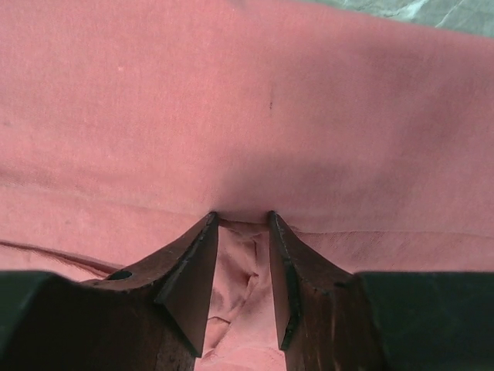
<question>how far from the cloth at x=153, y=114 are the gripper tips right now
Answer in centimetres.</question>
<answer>About 6.6 centimeters.</answer>
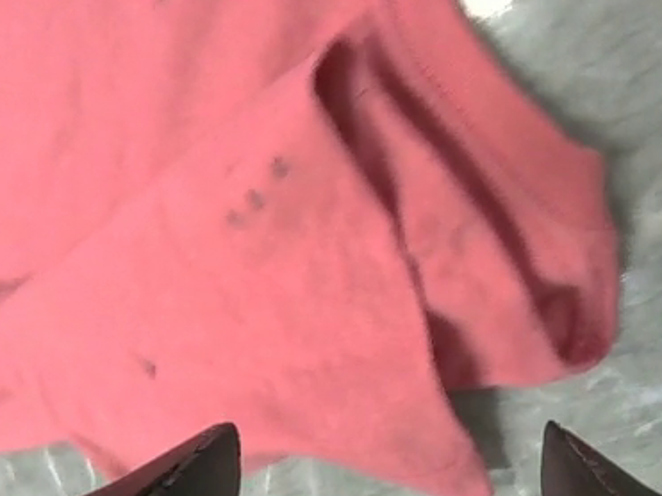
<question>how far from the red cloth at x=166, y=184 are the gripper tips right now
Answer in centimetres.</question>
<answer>About 14.3 centimeters.</answer>
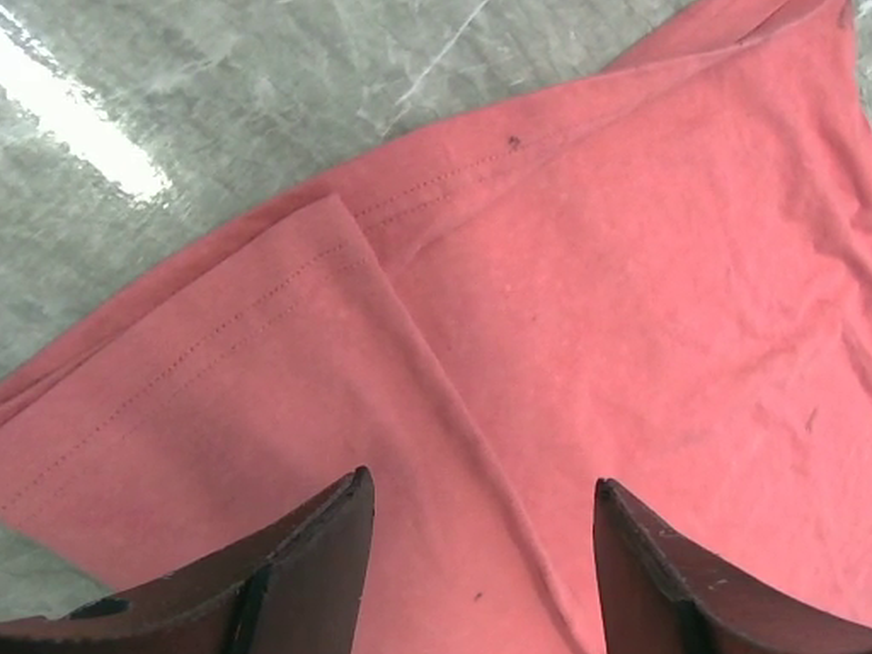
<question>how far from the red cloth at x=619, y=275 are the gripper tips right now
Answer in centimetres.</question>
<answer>About 15.4 centimeters.</answer>
